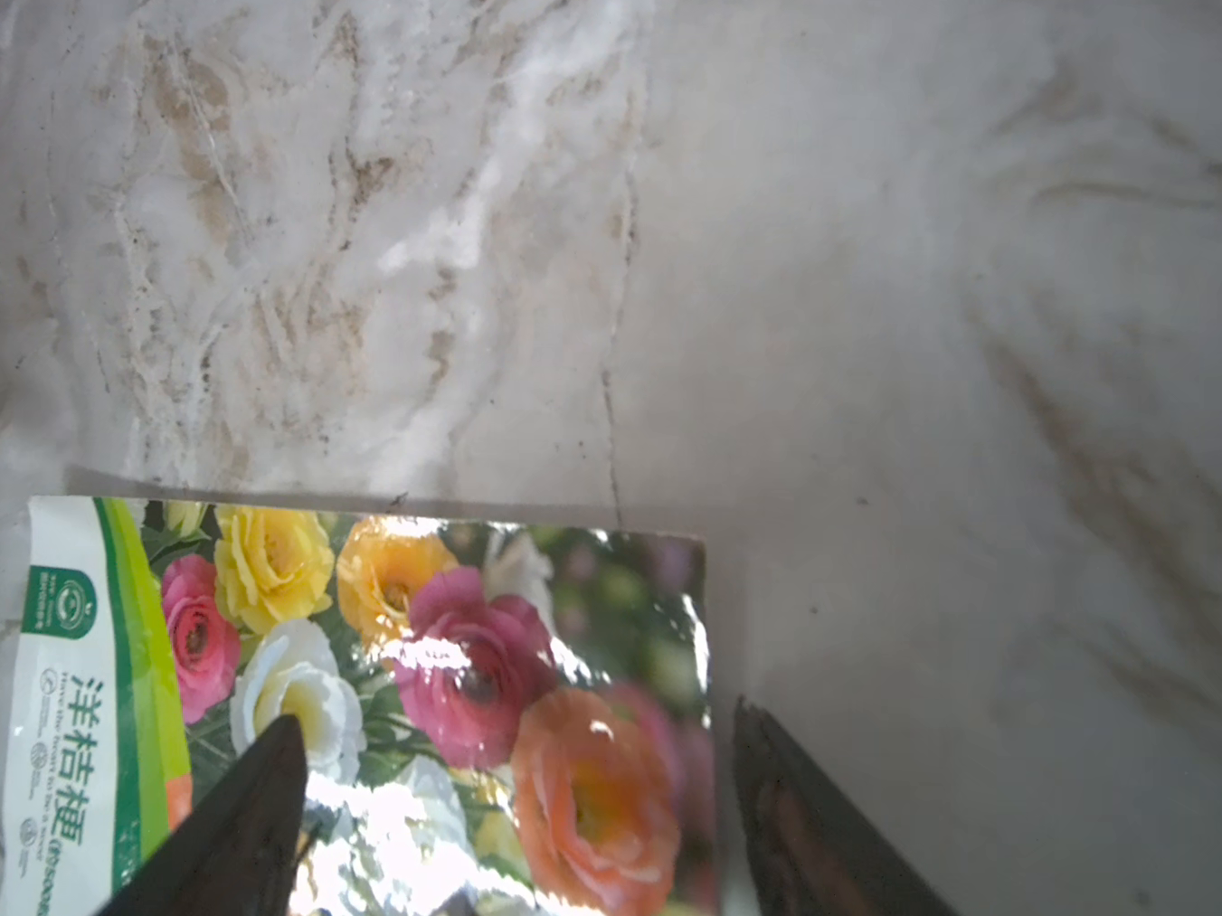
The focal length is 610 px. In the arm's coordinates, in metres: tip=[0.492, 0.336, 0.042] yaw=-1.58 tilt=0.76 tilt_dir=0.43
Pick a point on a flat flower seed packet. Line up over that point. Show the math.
Flat flower seed packet: at (417, 658)
Where the gripper would land: (555, 720)
Gap right in the picture ~ -0.028 m
Gap up in the picture ~ 0.008 m
Picture right, in the arm's axes = (cos(yaw), sin(yaw)) = (cos(-1.58), sin(-1.58)) = (-0.009, -1.000)
Picture up, in the arm's axes = (-sin(yaw), cos(yaw)) = (1.000, -0.009)
Move = gap right * picture right + gap up * picture up = -0.028 * (-0.009, -1.000) + 0.008 * (1.000, -0.009) = (0.008, 0.028) m
Goal = tip + move = (0.492, 0.336) + (0.008, 0.028) = (0.500, 0.364) m
Length of the move = sqrt(0.008**2 + 0.028**2) = 0.029 m
Lined up to begin with (within 0.02 m)? 0.029 >= 0.02, so no
